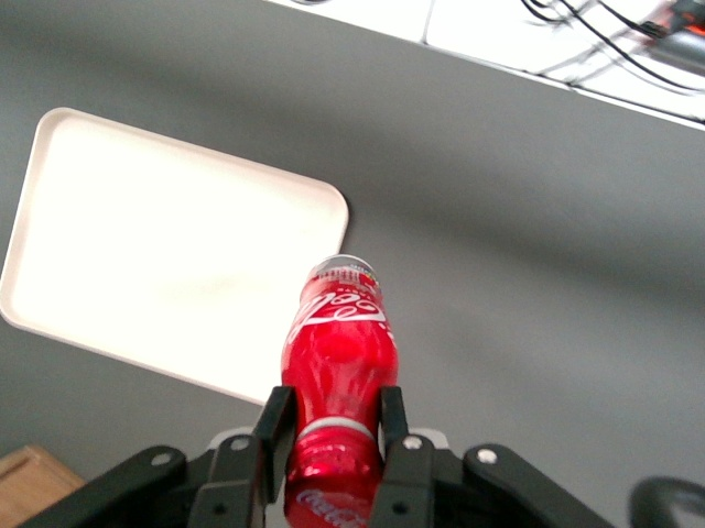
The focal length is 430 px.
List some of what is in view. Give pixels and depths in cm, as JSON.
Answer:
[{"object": "bottle", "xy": [336, 351], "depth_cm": 15.6}, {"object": "tray", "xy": [164, 249], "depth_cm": 49.8}]

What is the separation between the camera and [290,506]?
12.2 cm

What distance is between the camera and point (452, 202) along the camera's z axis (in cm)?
48.9

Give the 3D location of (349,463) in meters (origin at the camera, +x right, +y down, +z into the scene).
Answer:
(-0.002, 0.056, 0.120)

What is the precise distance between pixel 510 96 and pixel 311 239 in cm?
28.2

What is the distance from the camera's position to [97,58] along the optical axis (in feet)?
1.621

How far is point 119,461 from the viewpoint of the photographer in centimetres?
50.8

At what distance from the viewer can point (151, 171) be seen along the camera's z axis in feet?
1.628

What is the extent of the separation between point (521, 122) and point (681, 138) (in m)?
0.183

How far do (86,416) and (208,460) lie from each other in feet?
1.694

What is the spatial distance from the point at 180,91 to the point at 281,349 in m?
0.324

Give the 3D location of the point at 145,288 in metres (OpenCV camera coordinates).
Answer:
(-0.250, 0.029, 0.500)

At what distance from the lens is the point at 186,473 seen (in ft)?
0.344

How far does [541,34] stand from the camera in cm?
48.2

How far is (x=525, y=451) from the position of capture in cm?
49.7
